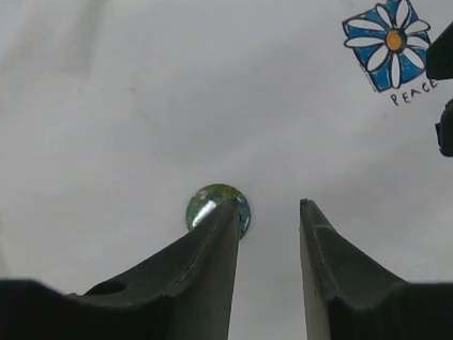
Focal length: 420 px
The axial distance from the jaws to the white T-shirt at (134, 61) is 16.1 cm.
The white T-shirt lies to the gripper's left.
